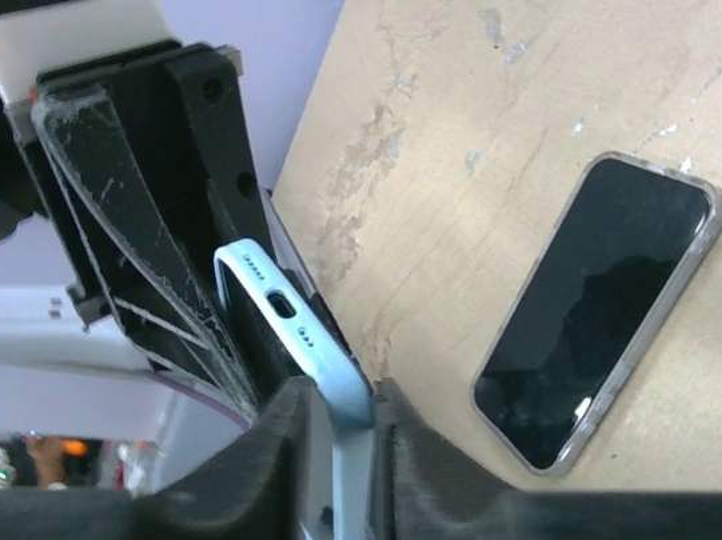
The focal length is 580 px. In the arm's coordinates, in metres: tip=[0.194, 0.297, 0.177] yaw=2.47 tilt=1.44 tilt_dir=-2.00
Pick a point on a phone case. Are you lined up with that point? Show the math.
Phone case: pixel (719, 203)
Spot straight below the gripper: (713, 449)
Offset right in the image: about 0.032 m
Offset up in the image: about 0.090 m
Image right, in the arm's axes = (cos(yaw), sin(yaw)) = (cos(2.47), sin(2.47)) = (-0.783, 0.622)
Image up, in the arm's axes = (-sin(yaw), cos(yaw)) = (-0.622, -0.783)
Move = offset right * image right + offset up * image up = 0.032 * (-0.783, 0.622) + 0.090 * (-0.622, -0.783) = (-0.081, -0.051) m
Goal = tip + move = (0.194, 0.297) + (-0.081, -0.051) = (0.113, 0.246) m
Distance to move = sqrt((-0.081)^2 + (-0.051)^2) = 0.096 m
Lined up (within 0.02 m)? 0.096 >= 0.02, so no
